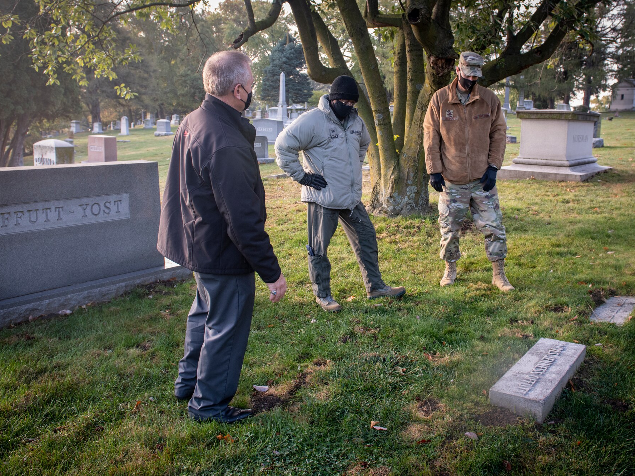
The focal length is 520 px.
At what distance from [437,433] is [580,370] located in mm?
1249

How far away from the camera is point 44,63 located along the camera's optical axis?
14279mm

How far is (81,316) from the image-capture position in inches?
189

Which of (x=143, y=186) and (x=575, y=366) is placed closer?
(x=575, y=366)

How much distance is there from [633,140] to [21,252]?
69.2ft

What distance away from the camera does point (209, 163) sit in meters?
2.72

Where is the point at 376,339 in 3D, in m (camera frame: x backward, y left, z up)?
(-4.12, -0.47, -0.81)

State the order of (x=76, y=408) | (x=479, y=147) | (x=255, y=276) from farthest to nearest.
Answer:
(x=255, y=276)
(x=479, y=147)
(x=76, y=408)

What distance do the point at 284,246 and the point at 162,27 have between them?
5502 millimetres

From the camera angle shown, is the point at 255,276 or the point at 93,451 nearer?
the point at 93,451

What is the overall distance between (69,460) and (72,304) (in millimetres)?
2561

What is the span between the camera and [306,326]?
448 centimetres

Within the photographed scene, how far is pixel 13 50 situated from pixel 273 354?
16.4m

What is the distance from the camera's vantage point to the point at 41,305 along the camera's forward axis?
4800mm

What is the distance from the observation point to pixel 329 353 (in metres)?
3.90

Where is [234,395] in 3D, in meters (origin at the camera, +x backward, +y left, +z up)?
(-3.22, 0.52, -0.98)

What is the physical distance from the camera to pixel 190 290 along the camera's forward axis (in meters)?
5.58

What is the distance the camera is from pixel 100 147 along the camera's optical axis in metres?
13.6

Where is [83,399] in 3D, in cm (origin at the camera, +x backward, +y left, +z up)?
(-333, 150, -103)

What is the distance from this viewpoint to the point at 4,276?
471cm

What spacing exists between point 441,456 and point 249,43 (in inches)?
2000

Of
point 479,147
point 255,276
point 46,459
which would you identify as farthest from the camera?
point 255,276

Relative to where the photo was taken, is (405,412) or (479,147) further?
(479,147)
